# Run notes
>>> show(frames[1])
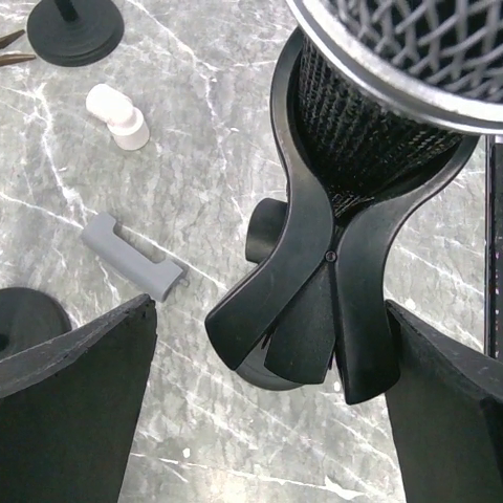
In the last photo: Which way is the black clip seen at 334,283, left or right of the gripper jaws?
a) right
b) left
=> a
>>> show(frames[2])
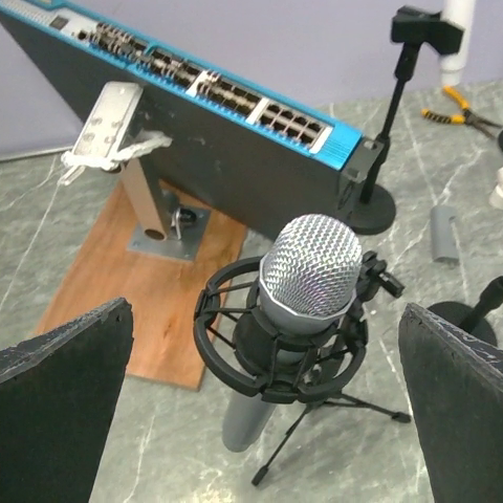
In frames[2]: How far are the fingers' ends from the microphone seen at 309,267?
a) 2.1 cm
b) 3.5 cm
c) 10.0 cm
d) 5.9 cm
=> d
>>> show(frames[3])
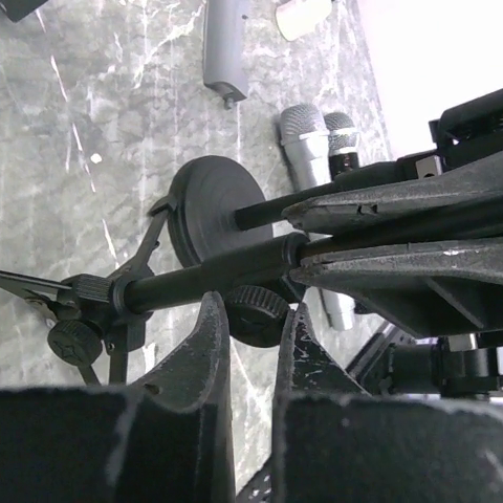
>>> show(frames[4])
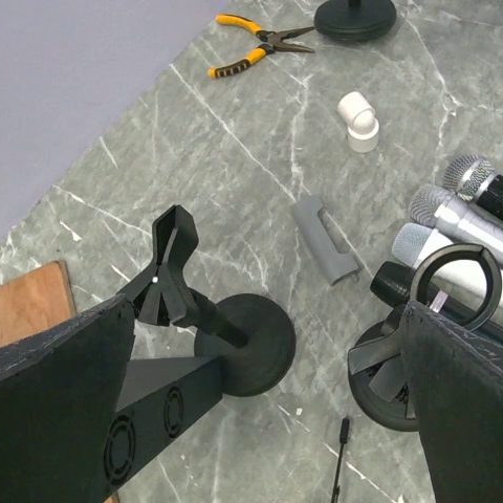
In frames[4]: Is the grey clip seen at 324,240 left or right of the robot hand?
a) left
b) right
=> b
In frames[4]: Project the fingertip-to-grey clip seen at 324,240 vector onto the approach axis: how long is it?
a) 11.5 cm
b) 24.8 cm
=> b
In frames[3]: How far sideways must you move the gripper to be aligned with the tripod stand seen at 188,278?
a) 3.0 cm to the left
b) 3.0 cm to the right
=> a
